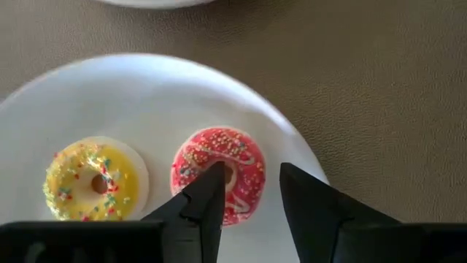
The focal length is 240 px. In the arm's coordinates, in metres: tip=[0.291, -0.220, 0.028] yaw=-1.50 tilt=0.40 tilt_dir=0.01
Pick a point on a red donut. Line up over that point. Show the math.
Red donut: at (249, 175)
Spot straight below the gripper: (256, 173)
Gap right in the image ≈ -0.003 m
Gap up in the image ≈ -0.001 m
Image right, in the arm's axes = (cos(yaw), sin(yaw)) = (cos(-1.50), sin(-1.50)) = (0.071, -0.997)
Image up, in the arm's axes = (-sin(yaw), cos(yaw)) = (0.997, 0.071)
Move = gap right × image right + gap up × image up = -0.003 × (0.071, -0.997) + (-0.001) × (0.997, 0.071) = (-0.001, 0.003) m
Goal = tip + move = (0.291, -0.220) + (-0.001, 0.003) = (0.290, -0.217) m
Distance to move = √((-0.001)² + 0.003²) = 0.003 m
Already lined up (within 0.02 m)? 0.003 < 0.02, so yes
